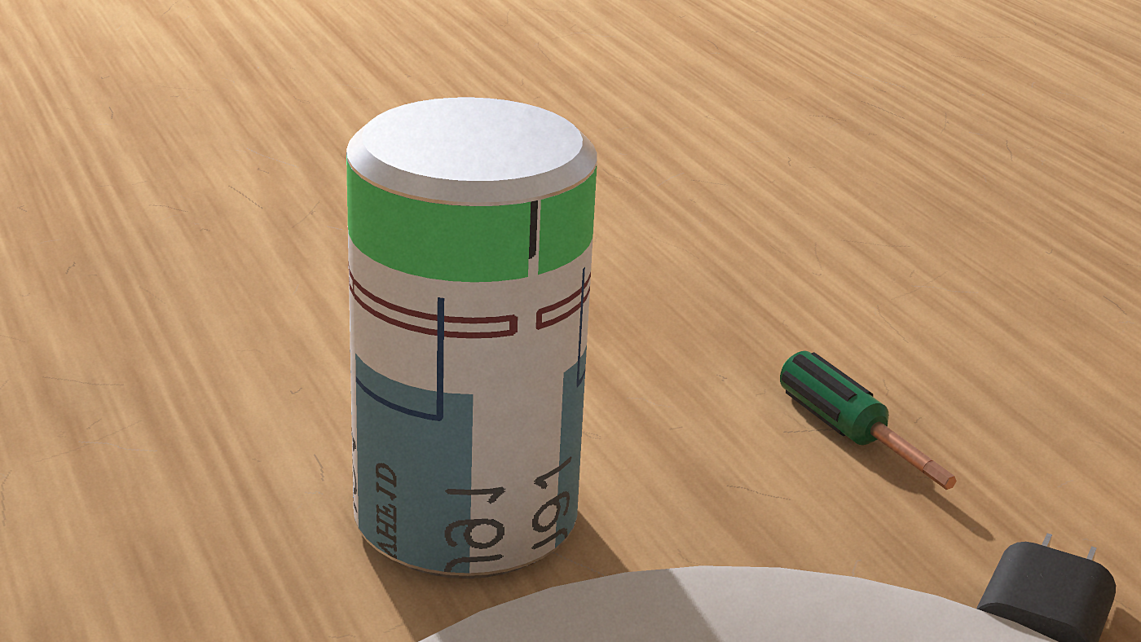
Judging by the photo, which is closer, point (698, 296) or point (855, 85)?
point (698, 296)

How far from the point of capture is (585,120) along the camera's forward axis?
790mm

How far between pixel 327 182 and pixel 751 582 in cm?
32.6

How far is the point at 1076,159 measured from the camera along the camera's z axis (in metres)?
0.77

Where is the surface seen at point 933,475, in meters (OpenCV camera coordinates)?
(0.111, 0.047, 0.518)

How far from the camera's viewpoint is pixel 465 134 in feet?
1.46

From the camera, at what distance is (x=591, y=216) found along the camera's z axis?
1.461ft

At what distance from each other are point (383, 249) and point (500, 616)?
100 millimetres

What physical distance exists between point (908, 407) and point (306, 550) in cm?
21.2

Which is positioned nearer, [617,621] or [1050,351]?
[617,621]

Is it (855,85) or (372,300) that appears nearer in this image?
(372,300)

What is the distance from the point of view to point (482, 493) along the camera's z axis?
45.8 cm

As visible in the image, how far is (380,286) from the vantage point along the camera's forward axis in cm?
43.7

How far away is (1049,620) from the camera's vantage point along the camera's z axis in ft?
1.45

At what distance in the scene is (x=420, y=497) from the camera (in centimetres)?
46.0

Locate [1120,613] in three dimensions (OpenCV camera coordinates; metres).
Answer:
(0.155, 0.082, 0.475)

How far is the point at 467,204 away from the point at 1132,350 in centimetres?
30.5
